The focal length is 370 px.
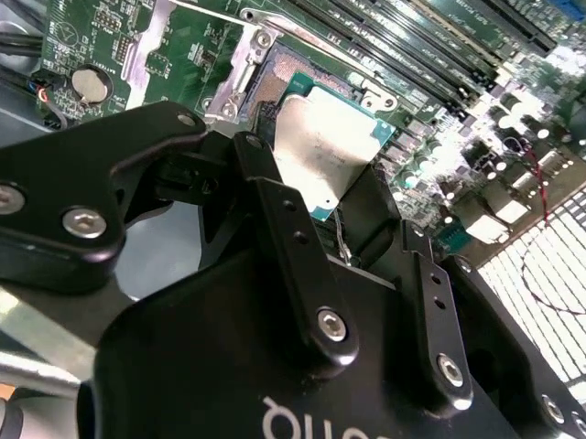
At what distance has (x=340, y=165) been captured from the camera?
0.16 m

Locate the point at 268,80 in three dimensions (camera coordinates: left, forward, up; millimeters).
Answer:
(13, 210, 80)

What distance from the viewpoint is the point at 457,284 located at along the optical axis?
0.12 metres

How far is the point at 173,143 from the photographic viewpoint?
0.10 meters

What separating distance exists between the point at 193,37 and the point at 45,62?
9.1 cm

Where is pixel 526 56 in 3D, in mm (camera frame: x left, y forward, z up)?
(-132, 200, 91)

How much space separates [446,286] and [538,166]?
17.5 centimetres

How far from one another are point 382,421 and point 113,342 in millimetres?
48

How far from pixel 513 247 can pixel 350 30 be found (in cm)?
17.3

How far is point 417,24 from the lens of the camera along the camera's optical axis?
7.50 inches

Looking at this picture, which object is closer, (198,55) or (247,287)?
(247,287)

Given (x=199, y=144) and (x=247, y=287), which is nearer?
(x=247, y=287)

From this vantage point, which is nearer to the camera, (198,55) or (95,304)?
(95,304)

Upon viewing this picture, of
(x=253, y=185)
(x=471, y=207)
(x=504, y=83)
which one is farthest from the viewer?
(x=471, y=207)

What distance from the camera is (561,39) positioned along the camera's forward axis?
195 mm

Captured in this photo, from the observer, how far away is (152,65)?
0.21m

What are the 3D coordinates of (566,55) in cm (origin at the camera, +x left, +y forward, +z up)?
(-15.3, 20.0, 9.1)

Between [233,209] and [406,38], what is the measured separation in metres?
0.15

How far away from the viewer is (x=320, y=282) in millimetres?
75

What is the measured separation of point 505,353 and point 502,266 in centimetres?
16.3

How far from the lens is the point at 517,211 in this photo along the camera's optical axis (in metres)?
0.23

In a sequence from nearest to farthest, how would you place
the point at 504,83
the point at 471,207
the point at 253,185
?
1. the point at 253,185
2. the point at 504,83
3. the point at 471,207

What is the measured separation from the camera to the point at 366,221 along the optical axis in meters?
0.14
